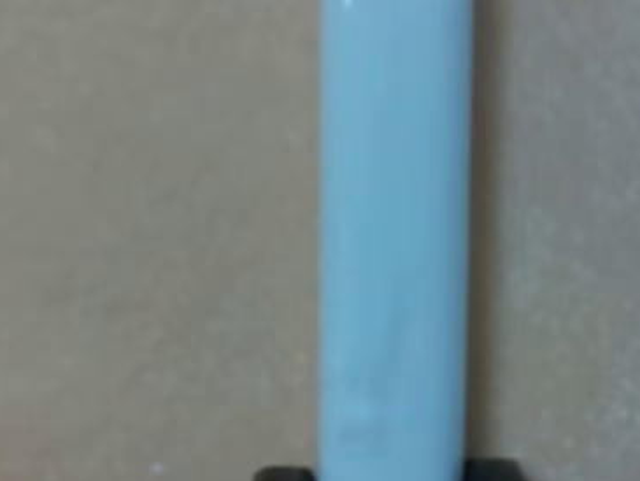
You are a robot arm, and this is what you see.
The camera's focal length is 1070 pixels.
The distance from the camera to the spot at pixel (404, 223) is 11.2 centimetres.
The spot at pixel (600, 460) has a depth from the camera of 12.8 centimetres.
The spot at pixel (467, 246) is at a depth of 11.8 centimetres.
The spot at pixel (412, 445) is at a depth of 11.3 centimetres.
